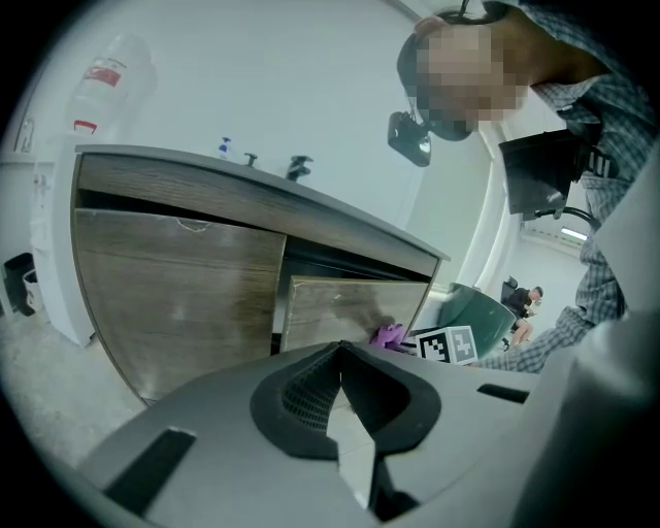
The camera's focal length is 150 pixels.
Q1. Which is at less depth: pixel x=252, y=150 or the cloth @ x=390, y=336?
A1. the cloth @ x=390, y=336

Q2. What's the range from the camera to pixel x=266, y=341? Report lengths in meters. Roughly is fine.
A2. 0.27 m

Q3. I need the actual distance from pixel x=210, y=234 to the cloth @ x=390, y=336, not the on-screen one. Report lengths in meters. Roughly is fine.
A3. 0.40 m

Q4. How far is pixel x=210, y=234 from where the picture was taken? Report lengths in meters. Roughly is fine.
A4. 0.17 m

Q5. What's the camera depth reading for pixel x=356, y=131? Report lengths in meters. Roughly is fine.
A5. 0.60 m

Q6. Which is nearer in depth, pixel x=455, y=305 or pixel x=392, y=262?
A6. pixel x=392, y=262

Q7. Give the depth of pixel x=388, y=357 relative to the camera. Report lengths in meters. Roughly is fine.
A7. 0.08 m

Q8. If you measured straight from pixel x=266, y=341 to pixel x=252, y=150 with a ruler, what would you get? Report lengths in meters. Roughly is fine.
A8. 0.67 m

